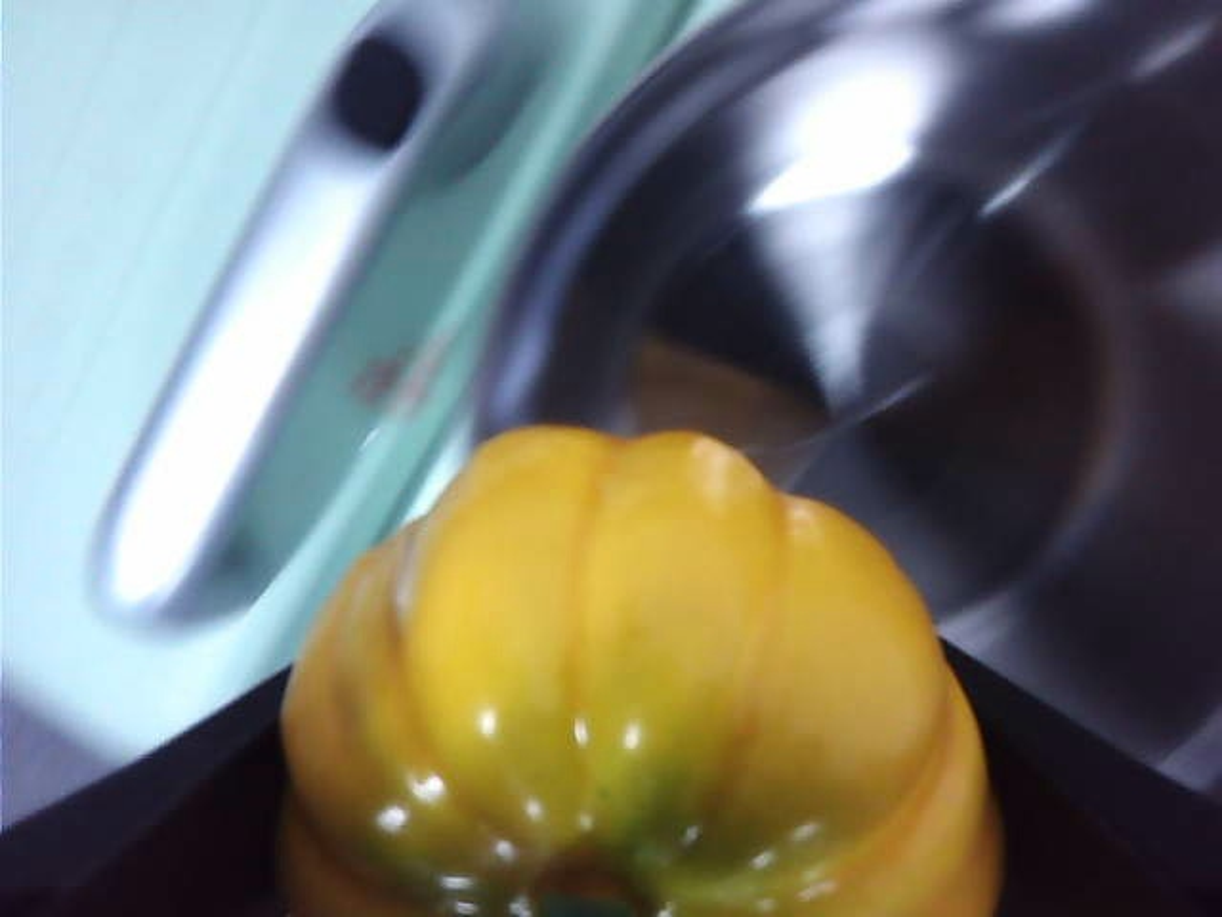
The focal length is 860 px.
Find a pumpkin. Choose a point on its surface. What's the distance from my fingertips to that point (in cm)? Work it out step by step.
Where the fingertips would meet: at (633, 662), depth: about 12.3 cm
Pumpkin: at (631, 686), depth: about 7.4 cm
Forward = object depth - fingertip depth = 7.4 - 12.3 = -4.9 cm
Right of the fingertips: about -0.1 cm
Down from the fingertips: about -1.0 cm
Total distance = sqrt(forward^2 + right^2 + down^2) = sqrt((-4.9)^2 + (-0.1)^2 + (-1.0)^2) = 5.0 cm
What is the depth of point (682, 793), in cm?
7.4
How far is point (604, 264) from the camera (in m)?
0.177
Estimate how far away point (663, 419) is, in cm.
18.6
